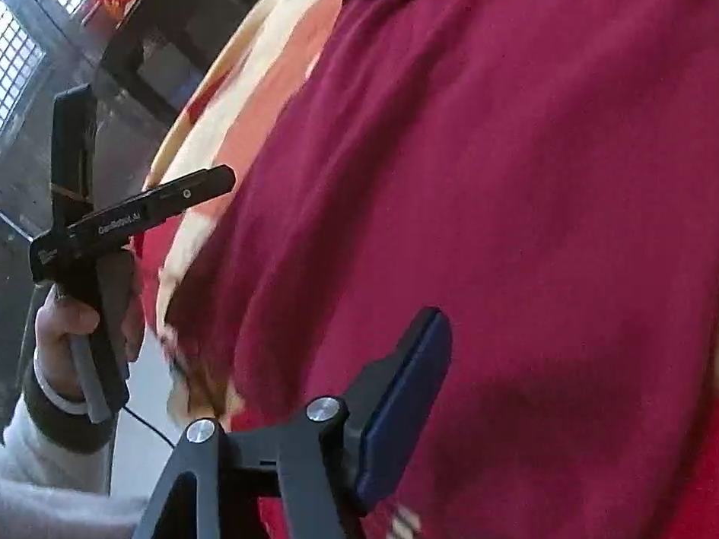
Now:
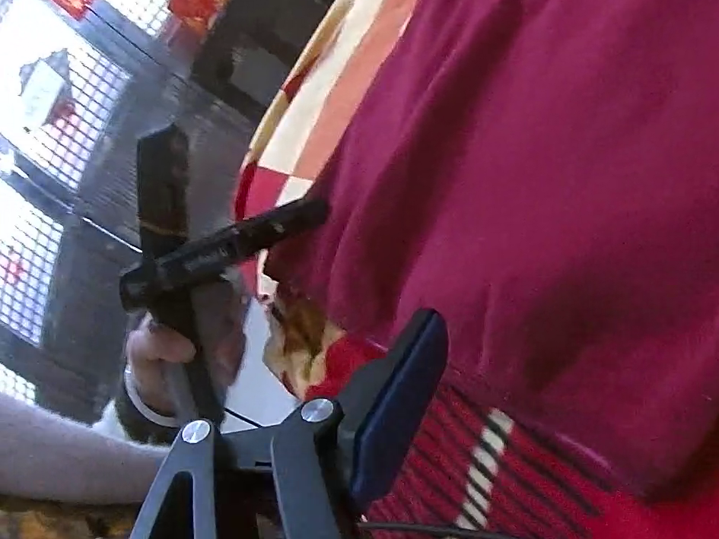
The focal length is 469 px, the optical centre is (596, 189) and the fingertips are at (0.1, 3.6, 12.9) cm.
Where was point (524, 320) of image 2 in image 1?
[434, 430]
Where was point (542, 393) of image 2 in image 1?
[450, 504]
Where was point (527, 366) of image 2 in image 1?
[431, 477]
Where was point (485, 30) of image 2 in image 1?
[390, 96]
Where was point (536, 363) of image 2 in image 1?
[439, 475]
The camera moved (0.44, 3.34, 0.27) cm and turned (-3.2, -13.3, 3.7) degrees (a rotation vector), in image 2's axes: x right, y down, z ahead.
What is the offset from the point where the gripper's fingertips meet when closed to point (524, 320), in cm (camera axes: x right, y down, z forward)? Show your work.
Match in image 1: (434, 430)
Lens distortion: too large to triangulate
Estimated depth ≈ 14.0 cm
Right of the camera ≈ -2.2 cm
Down from the camera ≈ 4.1 cm
From the fingertips = (right, down, depth) - fingertips = (-2.2, 4.1, 14.0) - (0.1, 3.6, 12.9) = (-2.3, 0.5, 1.1) cm
Between the fingers? maybe
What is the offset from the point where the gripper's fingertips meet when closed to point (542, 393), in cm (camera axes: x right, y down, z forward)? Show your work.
Match in image 1: (450, 504)
Lens distortion: too large to triangulate
Estimated depth ≈ 13.0 cm
Right of the camera ≈ -1.6 cm
Down from the camera ≈ 6.1 cm
From the fingertips = (right, down, depth) - fingertips = (-1.6, 6.1, 13.0) - (0.1, 3.6, 12.9) = (-1.7, 2.5, 0.1) cm
Between the fingers? no
